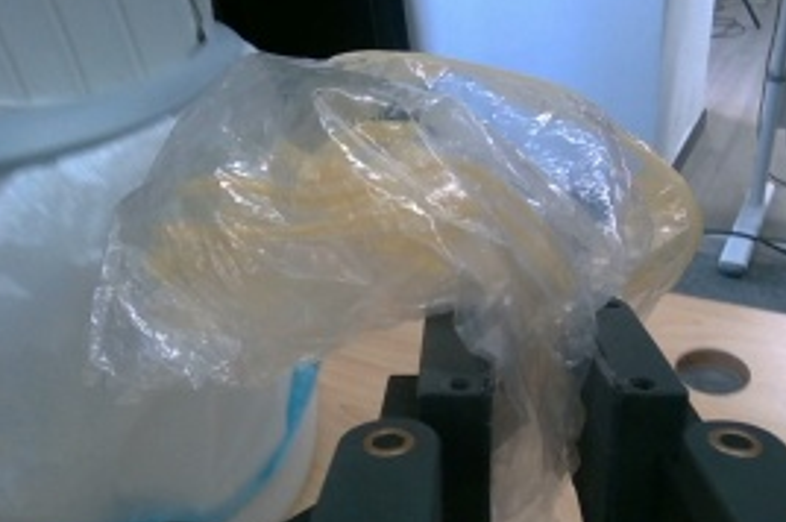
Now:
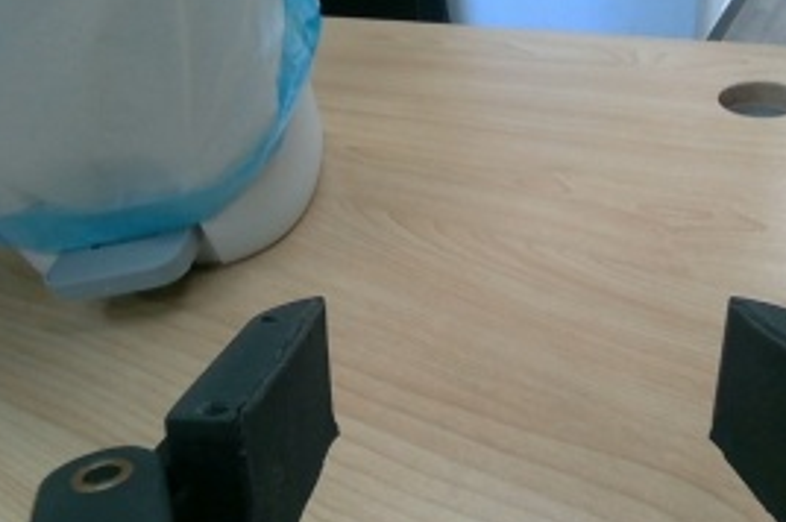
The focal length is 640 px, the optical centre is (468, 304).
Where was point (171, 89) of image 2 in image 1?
[196, 444]
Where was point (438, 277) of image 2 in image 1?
out of view
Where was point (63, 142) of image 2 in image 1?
[94, 491]
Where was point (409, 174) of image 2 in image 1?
hidden
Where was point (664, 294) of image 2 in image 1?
out of view
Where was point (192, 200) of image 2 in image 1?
[206, 516]
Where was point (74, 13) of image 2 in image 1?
[122, 416]
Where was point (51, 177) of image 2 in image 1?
[78, 512]
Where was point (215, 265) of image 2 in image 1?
out of view
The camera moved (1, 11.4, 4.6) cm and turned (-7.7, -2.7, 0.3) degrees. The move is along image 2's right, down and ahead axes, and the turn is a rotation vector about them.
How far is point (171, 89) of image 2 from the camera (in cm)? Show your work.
Match in image 1: (196, 444)
Lens distortion: small
With the camera's turn undone = (196, 444) rotated by (7.7, 2.7, -0.3) degrees = (236, 355)
Disparity in y = 355 - 89 = 266 px
Pixels from centre = 355 - 304 = 51 px
Depth = (focal length * move down - pixels from centre * move ahead) / disparity = (640 * 11.4 - 51 * 4.6) / 266 = (7296 - 234.6) / 266 = 7061.4 / 266 = 26.5 cm
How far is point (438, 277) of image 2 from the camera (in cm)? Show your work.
Match in image 1: out of view, so can't triangulate
Estimated depth: about 30.7 cm
